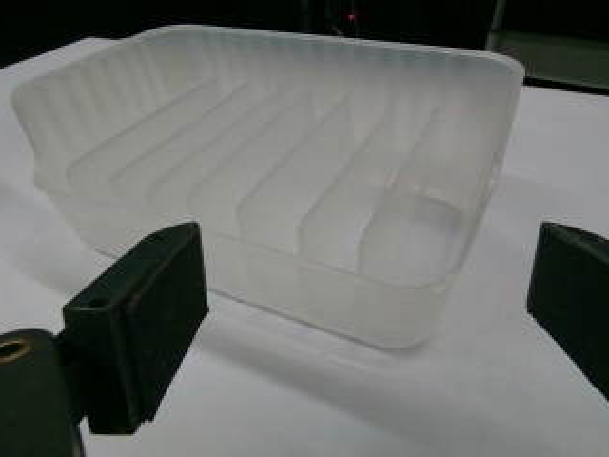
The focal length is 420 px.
Can you tell me which is farther away, pixel x=501, y=296 or pixel x=373, y=31?
pixel x=373, y=31
What's the distance to pixel x=126, y=122 from the camera position?
about 274 mm
What's the spatial distance between pixel x=126, y=122 and pixel x=373, y=31?
about 1818 mm
How far is pixel x=177, y=33 from where the picture was taken?
about 285 mm
